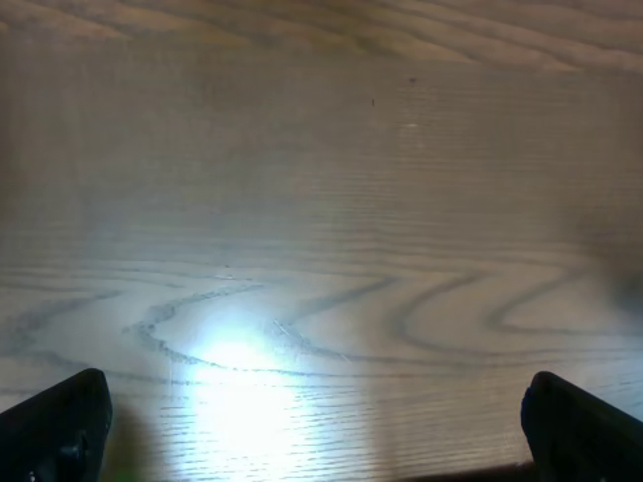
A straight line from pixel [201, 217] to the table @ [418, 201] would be 17.7 cm long.
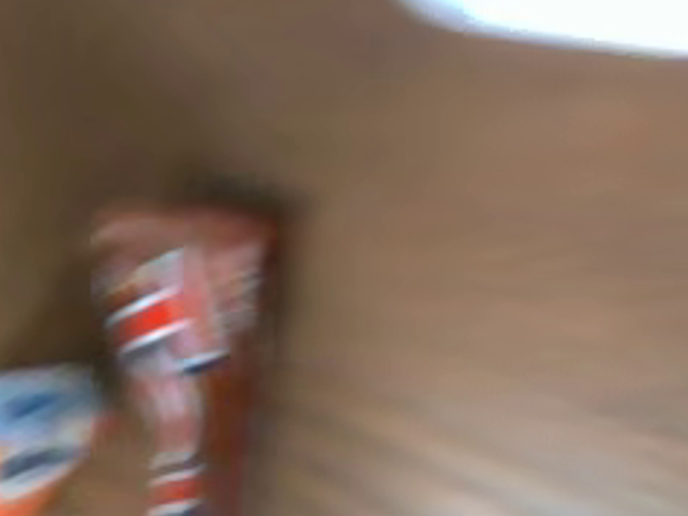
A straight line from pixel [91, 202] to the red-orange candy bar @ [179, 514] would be 11.1 cm long.
